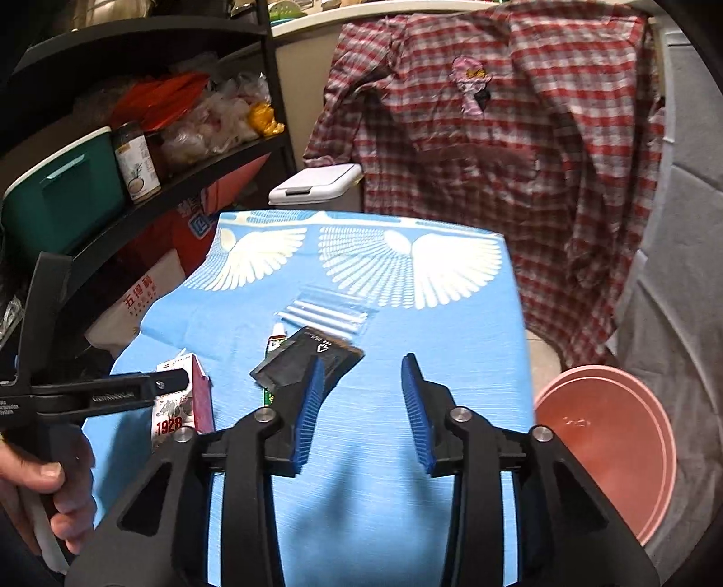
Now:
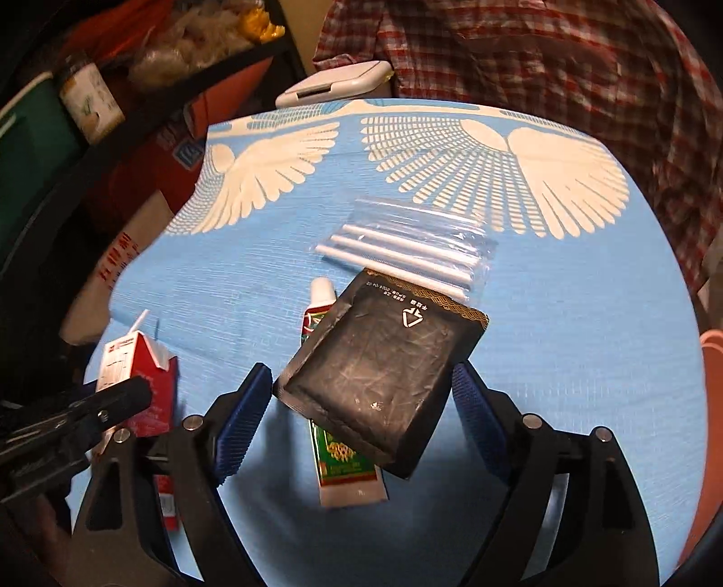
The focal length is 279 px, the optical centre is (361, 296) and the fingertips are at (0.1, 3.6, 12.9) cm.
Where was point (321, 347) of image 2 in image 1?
[276, 358]
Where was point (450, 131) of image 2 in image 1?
[374, 240]
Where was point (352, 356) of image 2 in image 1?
[292, 361]
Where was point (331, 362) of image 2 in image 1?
[278, 362]
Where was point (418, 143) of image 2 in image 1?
[351, 249]
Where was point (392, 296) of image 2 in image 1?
[315, 339]
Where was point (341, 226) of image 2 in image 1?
[293, 301]
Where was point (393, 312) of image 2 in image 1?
[314, 345]
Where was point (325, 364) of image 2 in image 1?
[278, 364]
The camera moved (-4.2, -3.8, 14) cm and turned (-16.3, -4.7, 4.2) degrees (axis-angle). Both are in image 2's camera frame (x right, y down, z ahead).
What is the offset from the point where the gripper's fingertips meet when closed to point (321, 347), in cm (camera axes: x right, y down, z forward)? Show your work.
Same point in image 1: (276, 358)
Lens distortion: small
Without the rotation = (276, 358) rotated by (16.3, 4.7, -4.2) degrees = (304, 282)
Parallax in y = 282 - 347 = -65 px
Pixels from centre = 282 - 296 = -14 px
Depth = (focal length · move down - pixels from centre · move ahead) / parallax = (279 · (-3.8) - (-14) · 14) / (-65) = (-1060.2 - (-196)) / (-65) = -864.2 / (-65) = 13.3 cm
Right of the camera = (x - centre x) · depth / focal length = (321 - 361) · 13.3 / 279 = -1.9 cm
Down from the camera = (y - centre y) · depth / focal length = (347 - 296) · 13.3 / 279 = 2.4 cm
Offset = (right, down, depth) - fingertips = (-1.9, 2.4, 13.3) - (0.1, 3.6, 12.9) = (-2.0, -1.2, 0.4) cm
Between the fingers? maybe
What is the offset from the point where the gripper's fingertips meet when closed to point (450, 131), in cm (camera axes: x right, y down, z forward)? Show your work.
Same point in image 1: (374, 240)
Lens distortion: too large to triangulate
Depth by eye ≈ 21.7 cm
Right of the camera ≈ 8.3 cm
Down from the camera ≈ -15.4 cm
Offset = (right, down, depth) - fingertips = (8.3, -15.4, 21.7) - (0.1, 3.6, 12.9) = (8.2, -19.0, 8.8) cm
Between the fingers? no
